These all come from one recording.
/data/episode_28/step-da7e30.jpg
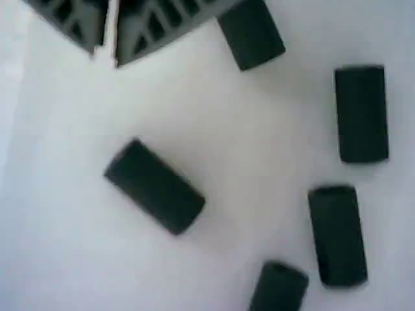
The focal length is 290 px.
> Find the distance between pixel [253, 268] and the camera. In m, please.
Depth: 0.235 meters.
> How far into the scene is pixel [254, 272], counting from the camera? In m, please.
Roughly 0.235 meters from the viewpoint.
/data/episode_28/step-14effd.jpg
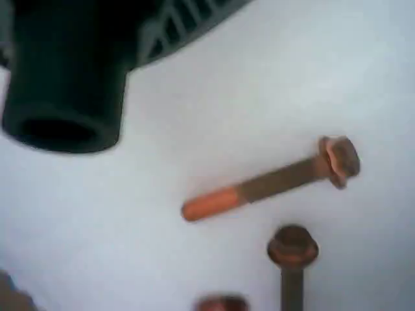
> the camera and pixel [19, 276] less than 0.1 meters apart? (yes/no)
No.
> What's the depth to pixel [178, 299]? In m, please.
Looks like 0.214 meters.
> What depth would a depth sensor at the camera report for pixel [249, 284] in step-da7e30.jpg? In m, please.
That's 0.233 meters.
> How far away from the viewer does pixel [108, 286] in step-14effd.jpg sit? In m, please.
Approximately 0.209 meters.
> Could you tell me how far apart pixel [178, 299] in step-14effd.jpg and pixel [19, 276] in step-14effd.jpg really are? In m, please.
About 0.109 meters apart.
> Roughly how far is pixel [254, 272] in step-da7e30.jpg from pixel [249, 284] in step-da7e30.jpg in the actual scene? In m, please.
About 0.010 meters.
